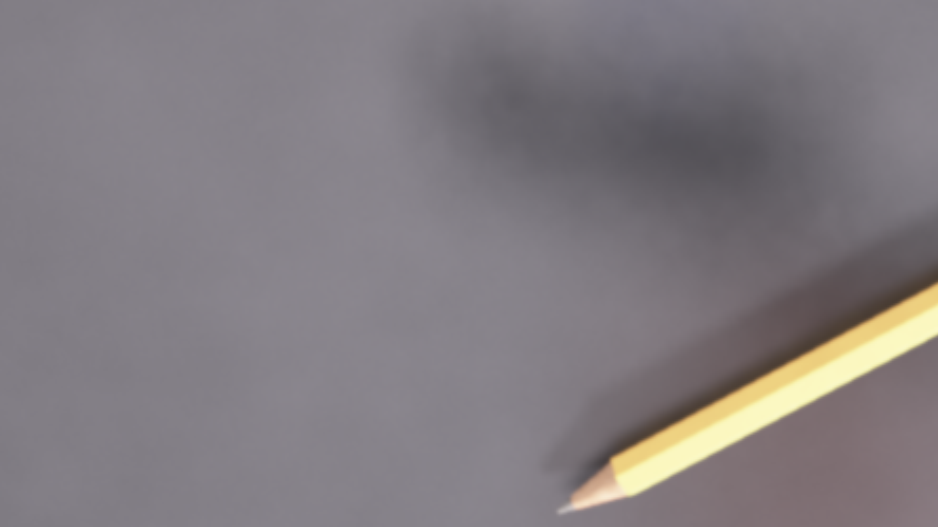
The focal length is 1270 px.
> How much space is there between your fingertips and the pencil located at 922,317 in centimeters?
That's about 13.7 cm.
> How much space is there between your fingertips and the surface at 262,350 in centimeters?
That's about 14.7 cm.
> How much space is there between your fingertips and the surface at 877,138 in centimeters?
That's about 13.7 cm.
